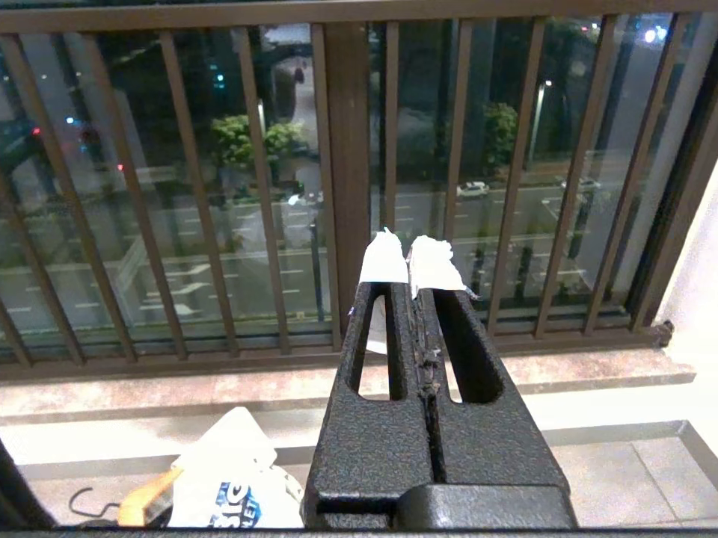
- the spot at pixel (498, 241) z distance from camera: 1.059 metres
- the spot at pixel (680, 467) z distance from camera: 1.226 metres
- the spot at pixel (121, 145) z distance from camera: 0.906 metres
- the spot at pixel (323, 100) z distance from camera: 0.861 metres
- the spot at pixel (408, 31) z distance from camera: 0.816 metres
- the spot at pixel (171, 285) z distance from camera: 1.099 metres
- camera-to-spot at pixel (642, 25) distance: 0.840 metres
